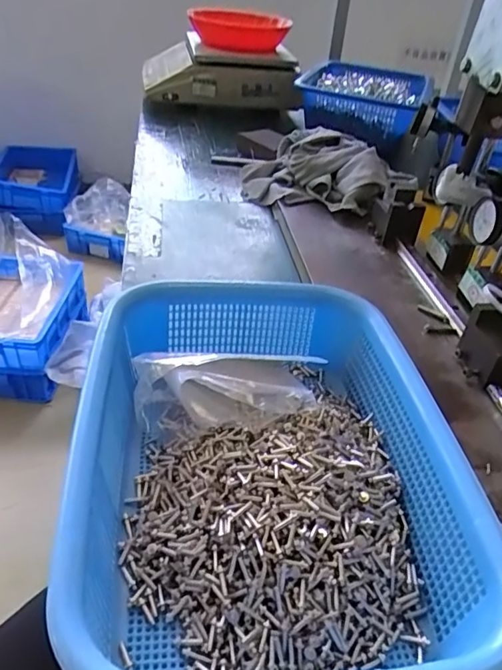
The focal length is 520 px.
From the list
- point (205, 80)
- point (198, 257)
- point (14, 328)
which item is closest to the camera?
point (198, 257)

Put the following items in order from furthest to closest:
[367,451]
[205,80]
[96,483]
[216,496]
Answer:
[205,80] > [367,451] > [216,496] > [96,483]

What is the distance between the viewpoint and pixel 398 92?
3.346 ft

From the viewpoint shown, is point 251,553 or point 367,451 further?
point 367,451

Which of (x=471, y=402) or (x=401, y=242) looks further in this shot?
(x=401, y=242)

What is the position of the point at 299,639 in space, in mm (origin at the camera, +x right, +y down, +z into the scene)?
(24, 149, 257)

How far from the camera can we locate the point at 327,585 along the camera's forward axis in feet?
0.882

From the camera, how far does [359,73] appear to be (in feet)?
3.489

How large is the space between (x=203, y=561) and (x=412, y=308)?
13.03 inches

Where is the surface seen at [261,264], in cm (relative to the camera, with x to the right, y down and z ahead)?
(1.2, -8.1, 60.1)

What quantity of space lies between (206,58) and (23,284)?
2.905ft

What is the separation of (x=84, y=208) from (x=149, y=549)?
1941 millimetres

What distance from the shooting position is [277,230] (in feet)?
2.204

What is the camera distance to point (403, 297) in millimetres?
527

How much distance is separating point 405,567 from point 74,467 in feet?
0.627

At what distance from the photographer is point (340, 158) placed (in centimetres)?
70.6

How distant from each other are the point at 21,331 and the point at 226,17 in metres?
0.856

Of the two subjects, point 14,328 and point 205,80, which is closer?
point 205,80

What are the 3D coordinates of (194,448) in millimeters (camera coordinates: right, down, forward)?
(-37, 74, 343)

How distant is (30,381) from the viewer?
1373 millimetres

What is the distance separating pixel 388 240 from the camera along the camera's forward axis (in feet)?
2.003

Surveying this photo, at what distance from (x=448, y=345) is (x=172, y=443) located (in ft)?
0.863

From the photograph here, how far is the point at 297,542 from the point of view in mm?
277
